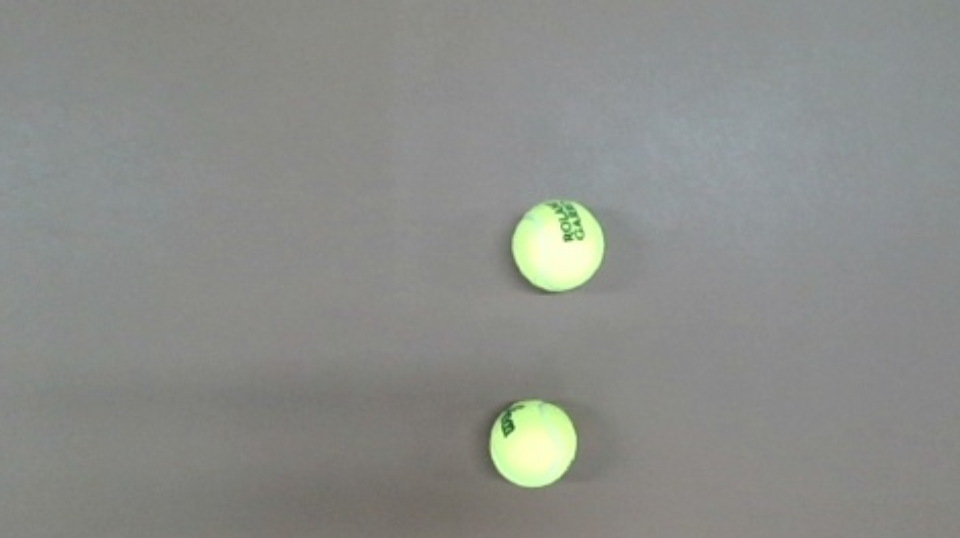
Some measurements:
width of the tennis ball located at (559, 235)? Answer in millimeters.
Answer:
roughly 65mm
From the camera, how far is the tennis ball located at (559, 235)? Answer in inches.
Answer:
roughly 22.3in
